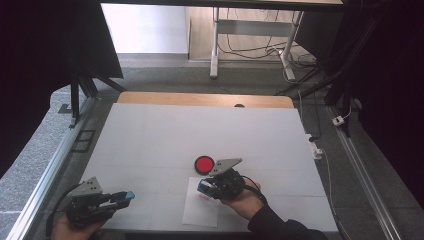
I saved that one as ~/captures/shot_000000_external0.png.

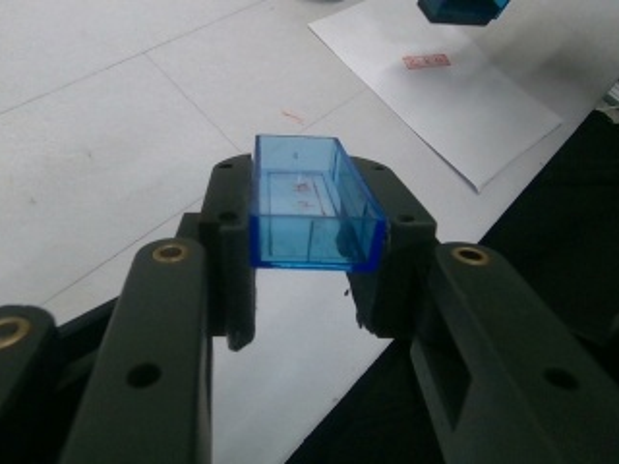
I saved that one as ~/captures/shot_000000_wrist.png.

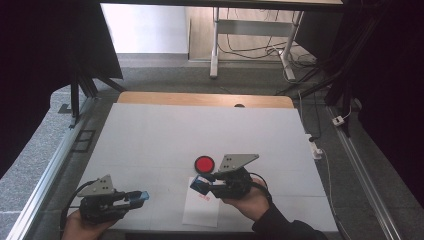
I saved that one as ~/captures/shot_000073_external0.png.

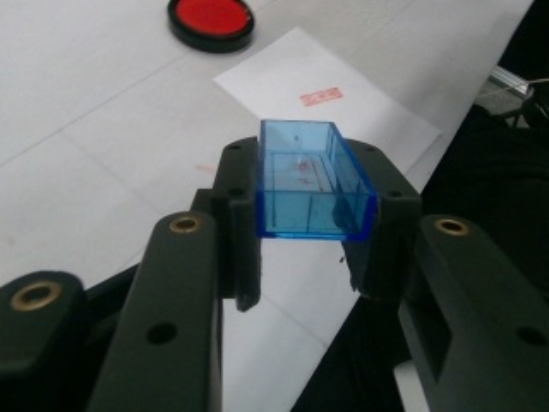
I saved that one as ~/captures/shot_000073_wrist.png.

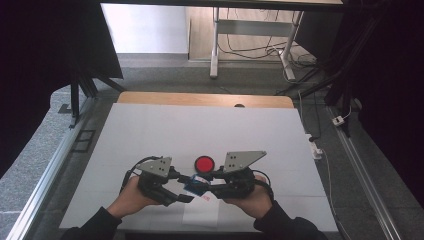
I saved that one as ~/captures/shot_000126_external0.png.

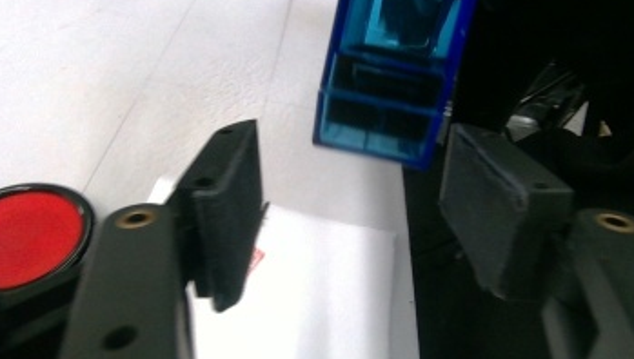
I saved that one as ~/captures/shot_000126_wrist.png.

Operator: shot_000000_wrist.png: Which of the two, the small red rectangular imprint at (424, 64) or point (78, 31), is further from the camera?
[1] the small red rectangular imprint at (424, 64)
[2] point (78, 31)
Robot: [1] the small red rectangular imprint at (424, 64)
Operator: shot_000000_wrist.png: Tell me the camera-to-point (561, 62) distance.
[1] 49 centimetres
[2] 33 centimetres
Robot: [2] 33 centimetres
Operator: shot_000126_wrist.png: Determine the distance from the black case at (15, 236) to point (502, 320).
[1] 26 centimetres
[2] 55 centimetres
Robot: [1] 26 centimetres
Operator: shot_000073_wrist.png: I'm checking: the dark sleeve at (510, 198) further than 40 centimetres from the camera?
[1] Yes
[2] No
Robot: [2] No
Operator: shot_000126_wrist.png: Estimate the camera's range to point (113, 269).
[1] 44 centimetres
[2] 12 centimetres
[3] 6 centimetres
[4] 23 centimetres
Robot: [3] 6 centimetres
